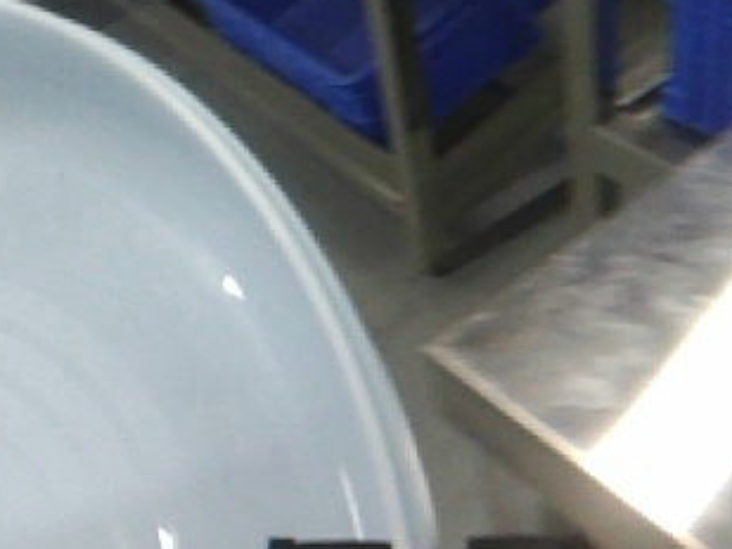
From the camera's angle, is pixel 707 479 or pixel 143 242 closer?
pixel 143 242

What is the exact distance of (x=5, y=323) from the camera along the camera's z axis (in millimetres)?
174

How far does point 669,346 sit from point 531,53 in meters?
1.433

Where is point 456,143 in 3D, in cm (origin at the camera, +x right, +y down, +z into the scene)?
(13.4, -19.5, 173.8)

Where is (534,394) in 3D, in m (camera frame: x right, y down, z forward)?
(0.061, 0.044, 0.424)

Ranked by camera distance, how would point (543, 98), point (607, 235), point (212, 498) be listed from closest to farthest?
point (212, 498) < point (607, 235) < point (543, 98)

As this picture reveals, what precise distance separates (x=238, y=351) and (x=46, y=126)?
44 millimetres

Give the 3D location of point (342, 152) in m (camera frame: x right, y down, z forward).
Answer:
(-0.036, -0.188, 1.813)

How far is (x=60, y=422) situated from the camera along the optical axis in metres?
0.168

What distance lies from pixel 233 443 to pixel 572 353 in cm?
29.9

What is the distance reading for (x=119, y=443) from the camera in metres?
0.163

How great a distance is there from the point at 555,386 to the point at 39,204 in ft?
0.932

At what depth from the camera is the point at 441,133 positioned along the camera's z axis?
171.3cm

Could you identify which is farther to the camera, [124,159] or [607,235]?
[607,235]

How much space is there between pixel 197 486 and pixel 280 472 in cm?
1.5

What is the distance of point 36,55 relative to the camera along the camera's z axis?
162 millimetres

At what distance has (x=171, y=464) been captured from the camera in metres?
0.159

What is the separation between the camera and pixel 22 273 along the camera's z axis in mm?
173

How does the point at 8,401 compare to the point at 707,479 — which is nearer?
the point at 8,401

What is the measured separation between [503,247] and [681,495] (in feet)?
4.684

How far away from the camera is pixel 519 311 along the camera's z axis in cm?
45.9

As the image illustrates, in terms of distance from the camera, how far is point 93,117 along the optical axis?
0.529 feet

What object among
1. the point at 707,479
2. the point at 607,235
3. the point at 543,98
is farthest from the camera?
the point at 543,98
